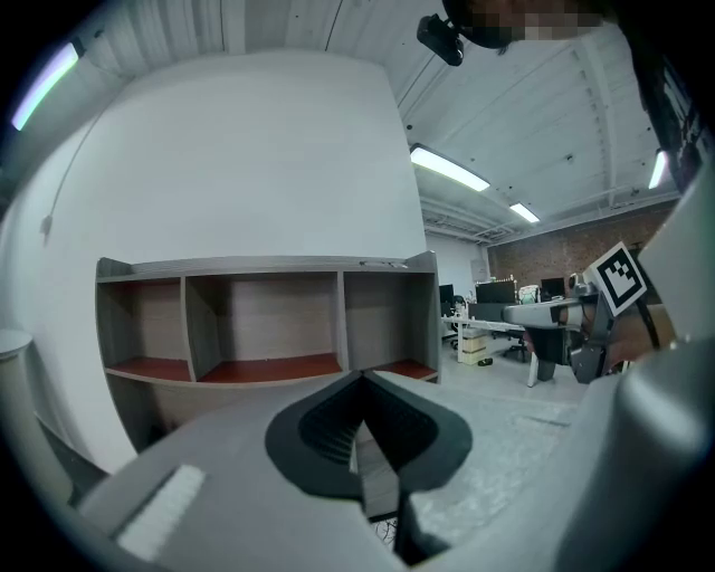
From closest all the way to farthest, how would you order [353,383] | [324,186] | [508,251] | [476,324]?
[353,383] → [324,186] → [476,324] → [508,251]

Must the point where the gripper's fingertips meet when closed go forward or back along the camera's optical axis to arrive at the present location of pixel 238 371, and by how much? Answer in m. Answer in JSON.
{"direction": "forward", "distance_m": 0.186}

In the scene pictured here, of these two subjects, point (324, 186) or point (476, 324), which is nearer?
point (324, 186)

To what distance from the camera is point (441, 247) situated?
394.6 centimetres

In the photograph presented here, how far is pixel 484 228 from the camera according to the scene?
3.64 metres

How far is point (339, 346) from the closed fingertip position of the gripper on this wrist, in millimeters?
246

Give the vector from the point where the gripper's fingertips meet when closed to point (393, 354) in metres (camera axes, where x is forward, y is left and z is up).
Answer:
(0.390, -0.099, -0.154)

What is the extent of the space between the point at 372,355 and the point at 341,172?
57.9cm

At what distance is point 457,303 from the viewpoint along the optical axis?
2639mm

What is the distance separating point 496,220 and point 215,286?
4.87 meters

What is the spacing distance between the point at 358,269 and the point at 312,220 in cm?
21.9

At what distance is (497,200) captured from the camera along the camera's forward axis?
224.8 centimetres

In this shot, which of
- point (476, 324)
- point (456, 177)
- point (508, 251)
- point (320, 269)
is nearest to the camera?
point (320, 269)

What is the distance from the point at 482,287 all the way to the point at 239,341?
2.72 metres

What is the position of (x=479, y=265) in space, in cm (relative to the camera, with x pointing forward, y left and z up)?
(432.6, -353.9, 68.7)

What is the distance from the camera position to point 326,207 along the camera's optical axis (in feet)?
1.48

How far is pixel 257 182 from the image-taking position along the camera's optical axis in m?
0.39

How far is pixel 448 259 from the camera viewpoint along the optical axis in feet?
13.10

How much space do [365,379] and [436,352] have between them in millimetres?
387

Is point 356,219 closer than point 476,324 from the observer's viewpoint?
Yes

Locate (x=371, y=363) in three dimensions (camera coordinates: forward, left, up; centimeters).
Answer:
(47.3, -3.5, -22.3)

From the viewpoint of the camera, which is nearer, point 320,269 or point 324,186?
point 320,269

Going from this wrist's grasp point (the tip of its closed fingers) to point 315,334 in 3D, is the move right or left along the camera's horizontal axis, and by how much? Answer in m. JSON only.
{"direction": "left", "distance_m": 0.124}

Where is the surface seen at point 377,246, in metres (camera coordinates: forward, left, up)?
(0.499, -0.053, 0.128)

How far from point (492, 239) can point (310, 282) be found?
5968 mm

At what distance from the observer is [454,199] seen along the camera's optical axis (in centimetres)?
258.2

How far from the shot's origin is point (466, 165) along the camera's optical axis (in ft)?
5.79
